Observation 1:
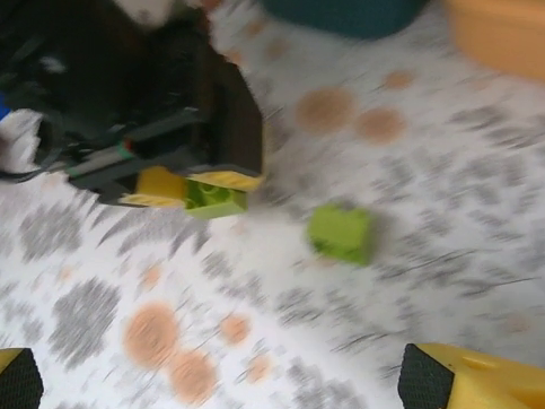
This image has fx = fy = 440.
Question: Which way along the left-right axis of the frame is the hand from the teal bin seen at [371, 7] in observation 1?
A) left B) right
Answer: A) left

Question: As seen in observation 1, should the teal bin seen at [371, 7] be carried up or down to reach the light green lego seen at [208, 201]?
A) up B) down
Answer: B) down

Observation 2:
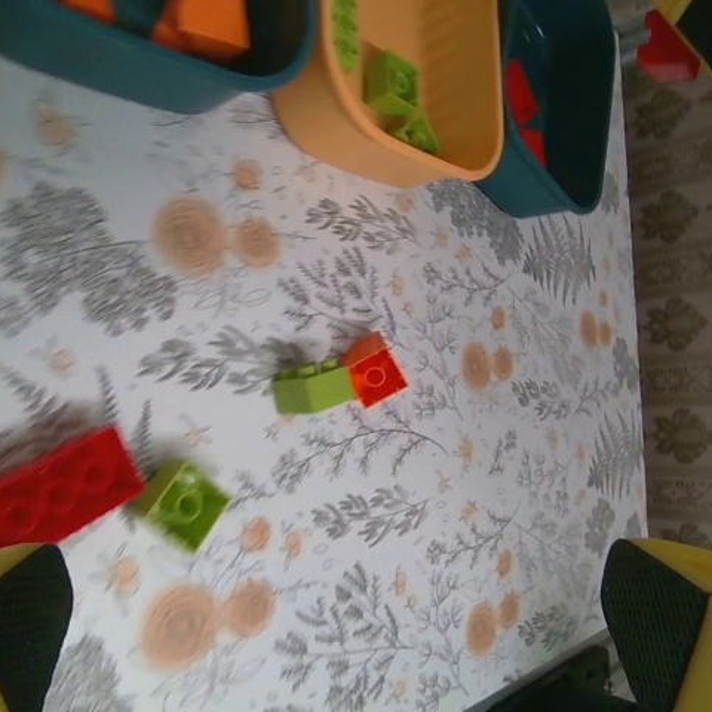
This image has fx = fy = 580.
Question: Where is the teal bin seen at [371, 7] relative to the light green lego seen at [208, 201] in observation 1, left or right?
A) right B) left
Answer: A) right

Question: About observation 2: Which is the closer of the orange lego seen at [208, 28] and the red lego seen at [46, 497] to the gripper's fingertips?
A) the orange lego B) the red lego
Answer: B) the red lego

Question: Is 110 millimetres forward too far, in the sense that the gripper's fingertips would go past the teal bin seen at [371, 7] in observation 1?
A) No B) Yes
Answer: A) No

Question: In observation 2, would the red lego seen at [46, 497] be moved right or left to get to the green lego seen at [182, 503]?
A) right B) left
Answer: A) right

